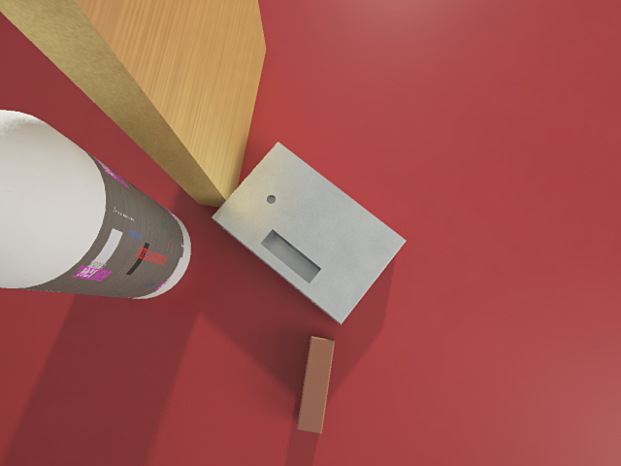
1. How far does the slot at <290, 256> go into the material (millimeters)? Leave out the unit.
16
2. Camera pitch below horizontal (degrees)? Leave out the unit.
79
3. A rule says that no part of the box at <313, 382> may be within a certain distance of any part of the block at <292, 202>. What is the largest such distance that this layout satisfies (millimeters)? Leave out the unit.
10
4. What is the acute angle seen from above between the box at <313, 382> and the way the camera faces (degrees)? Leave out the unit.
9
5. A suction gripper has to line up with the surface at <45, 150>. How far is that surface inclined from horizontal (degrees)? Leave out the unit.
65
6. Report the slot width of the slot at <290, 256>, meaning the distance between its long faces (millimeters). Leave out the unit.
11
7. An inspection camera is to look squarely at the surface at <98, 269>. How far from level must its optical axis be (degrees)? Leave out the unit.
0
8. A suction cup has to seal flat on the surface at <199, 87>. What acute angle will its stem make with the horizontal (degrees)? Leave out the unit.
0
